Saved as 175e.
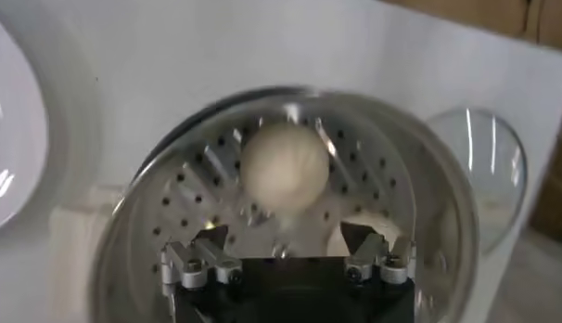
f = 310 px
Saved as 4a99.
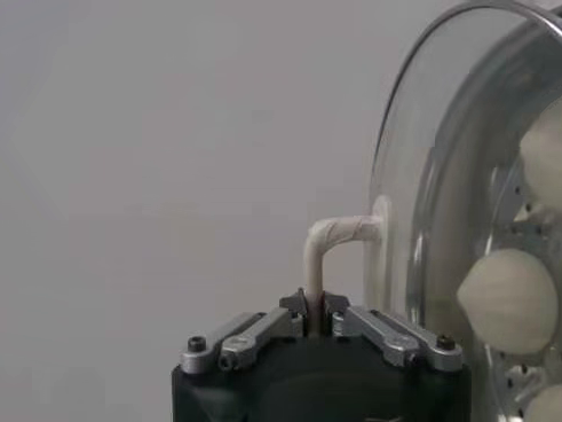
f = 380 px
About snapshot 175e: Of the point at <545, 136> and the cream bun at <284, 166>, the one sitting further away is the point at <545, 136>.
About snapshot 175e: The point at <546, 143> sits 54.6 cm from the camera.
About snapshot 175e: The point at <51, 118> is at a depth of 35.2 cm.
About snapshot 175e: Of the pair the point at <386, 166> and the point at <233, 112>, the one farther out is the point at <386, 166>.
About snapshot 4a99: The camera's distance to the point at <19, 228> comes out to 53.0 cm.
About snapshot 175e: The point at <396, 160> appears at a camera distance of 29.7 cm.
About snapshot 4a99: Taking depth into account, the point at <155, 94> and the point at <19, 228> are 26.7 cm apart.
